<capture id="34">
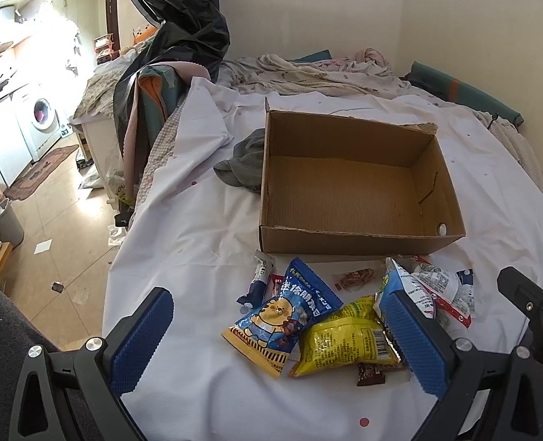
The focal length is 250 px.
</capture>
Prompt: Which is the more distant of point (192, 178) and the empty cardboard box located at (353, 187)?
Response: Point (192, 178).

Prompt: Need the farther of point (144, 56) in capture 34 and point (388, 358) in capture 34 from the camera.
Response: Point (144, 56) in capture 34.

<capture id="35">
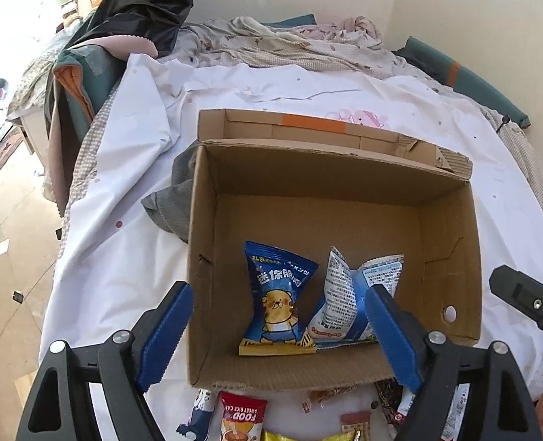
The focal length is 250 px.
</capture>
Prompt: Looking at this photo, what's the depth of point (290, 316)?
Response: 216 mm.

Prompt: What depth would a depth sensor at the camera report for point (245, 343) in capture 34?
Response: 229 mm.

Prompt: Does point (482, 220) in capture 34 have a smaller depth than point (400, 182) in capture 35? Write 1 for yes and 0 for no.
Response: 0

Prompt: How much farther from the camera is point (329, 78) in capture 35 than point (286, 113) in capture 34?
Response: 351 mm.

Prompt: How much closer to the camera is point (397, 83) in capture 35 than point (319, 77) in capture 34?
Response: 217 mm.

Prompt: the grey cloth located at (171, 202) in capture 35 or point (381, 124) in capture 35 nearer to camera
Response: The grey cloth located at (171, 202) in capture 35.

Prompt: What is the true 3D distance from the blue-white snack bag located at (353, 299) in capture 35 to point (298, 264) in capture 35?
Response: 65 mm.

